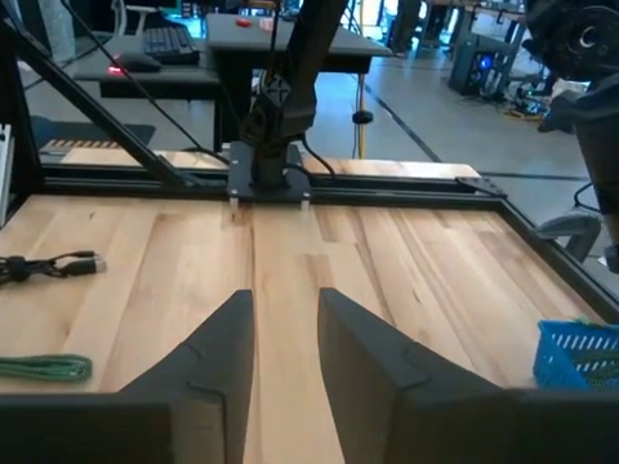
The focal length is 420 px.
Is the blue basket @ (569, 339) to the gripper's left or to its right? Right
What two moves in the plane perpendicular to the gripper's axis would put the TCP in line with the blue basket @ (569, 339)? Right by 27.5 centimeters, down by 16.2 centimeters
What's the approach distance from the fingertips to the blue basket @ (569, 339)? 22.0 centimeters
